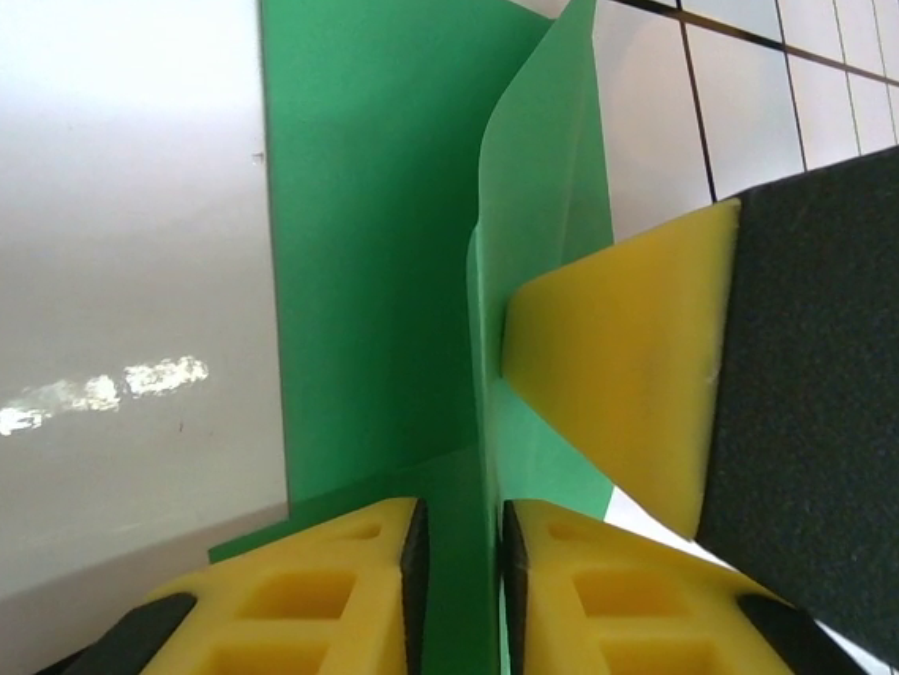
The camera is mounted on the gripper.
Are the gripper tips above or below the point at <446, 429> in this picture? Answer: Below
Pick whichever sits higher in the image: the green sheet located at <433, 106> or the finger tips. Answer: The green sheet located at <433, 106>
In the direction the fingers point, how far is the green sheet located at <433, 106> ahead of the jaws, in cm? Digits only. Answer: 5.2
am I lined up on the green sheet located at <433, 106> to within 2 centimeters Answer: Nope
